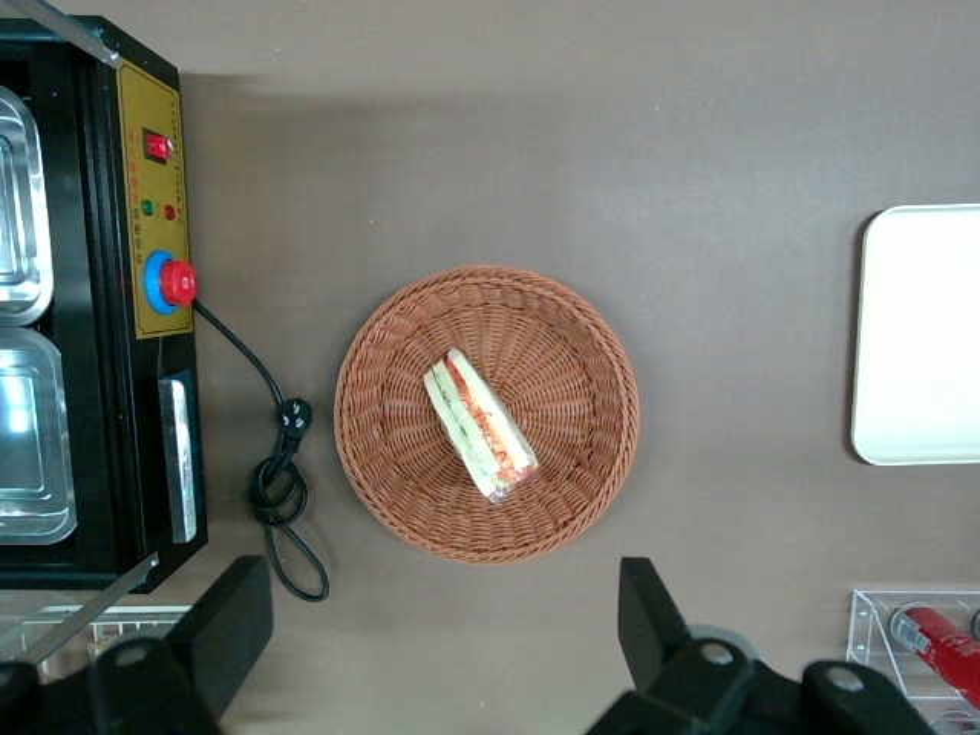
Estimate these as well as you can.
Question: A sideways reach starts at the sandwich and ends at the red button at x=179, y=282. Which image direction is that, left or right?
a) right
b) left
Answer: b

Question: In a pixel editor, which arrow, left or right, would you hold to drag a marker placed on the sandwich over to the red button at x=179, y=282?
a) right
b) left
Answer: b

